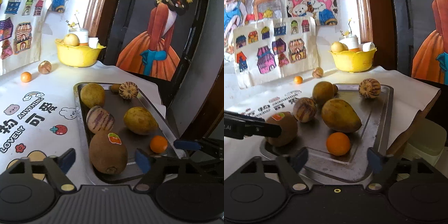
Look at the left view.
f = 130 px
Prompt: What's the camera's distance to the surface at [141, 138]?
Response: Around 0.246 m.

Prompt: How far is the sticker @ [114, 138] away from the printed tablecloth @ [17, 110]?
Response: Around 0.213 m.

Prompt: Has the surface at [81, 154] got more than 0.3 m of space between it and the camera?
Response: No.

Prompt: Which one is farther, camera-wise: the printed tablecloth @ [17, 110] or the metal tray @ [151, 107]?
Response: The metal tray.

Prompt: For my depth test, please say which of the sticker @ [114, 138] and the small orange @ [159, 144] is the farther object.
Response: The small orange.

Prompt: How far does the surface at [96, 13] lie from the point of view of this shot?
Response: Around 0.465 m.

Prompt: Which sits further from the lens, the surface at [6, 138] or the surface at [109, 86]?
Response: The surface at [109, 86].

